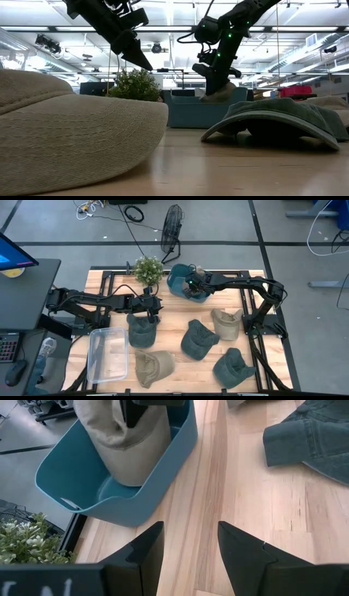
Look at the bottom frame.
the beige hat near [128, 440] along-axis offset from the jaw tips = 18.5 centimeters
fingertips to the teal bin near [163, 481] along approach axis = 18.6 centimeters
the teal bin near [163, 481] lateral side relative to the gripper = left
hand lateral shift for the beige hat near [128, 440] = 8.3 centimeters to the left
